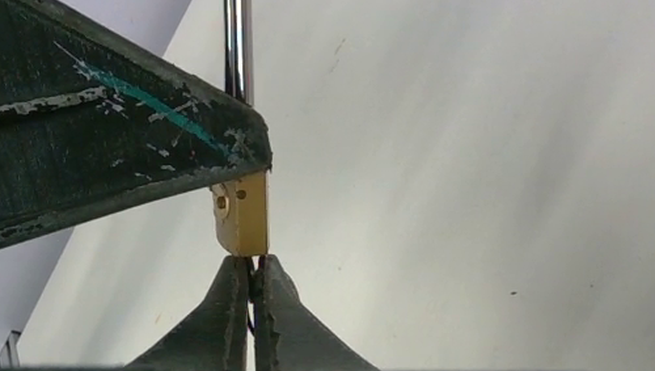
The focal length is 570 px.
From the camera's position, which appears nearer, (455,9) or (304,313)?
(304,313)

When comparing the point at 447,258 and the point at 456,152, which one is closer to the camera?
the point at 447,258

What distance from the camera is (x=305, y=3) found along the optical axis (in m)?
0.48

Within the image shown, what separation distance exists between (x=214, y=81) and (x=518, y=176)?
346mm

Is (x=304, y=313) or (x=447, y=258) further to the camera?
(x=447, y=258)

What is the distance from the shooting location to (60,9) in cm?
9.9

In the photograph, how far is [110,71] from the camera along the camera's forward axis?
0.10 meters

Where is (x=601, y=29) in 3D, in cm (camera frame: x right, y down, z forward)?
(12.4, -7.1, 27.8)

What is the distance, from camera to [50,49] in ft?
0.33

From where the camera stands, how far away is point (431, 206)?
0.30 metres

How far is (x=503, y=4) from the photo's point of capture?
0.33 m

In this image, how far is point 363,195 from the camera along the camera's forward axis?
343 millimetres

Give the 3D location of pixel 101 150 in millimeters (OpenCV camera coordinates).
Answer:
(-44, -7, 106)

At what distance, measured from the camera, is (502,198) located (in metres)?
0.28

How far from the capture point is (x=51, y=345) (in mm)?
592

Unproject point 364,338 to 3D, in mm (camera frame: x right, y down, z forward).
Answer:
(19, 81, 301)

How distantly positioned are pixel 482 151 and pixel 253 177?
19.7cm

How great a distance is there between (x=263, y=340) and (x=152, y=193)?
0.04m

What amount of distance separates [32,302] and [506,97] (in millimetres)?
661

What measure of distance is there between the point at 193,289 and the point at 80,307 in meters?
0.22

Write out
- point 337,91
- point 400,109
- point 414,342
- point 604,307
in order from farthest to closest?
1. point 337,91
2. point 400,109
3. point 414,342
4. point 604,307

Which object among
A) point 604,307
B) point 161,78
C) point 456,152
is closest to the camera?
point 161,78
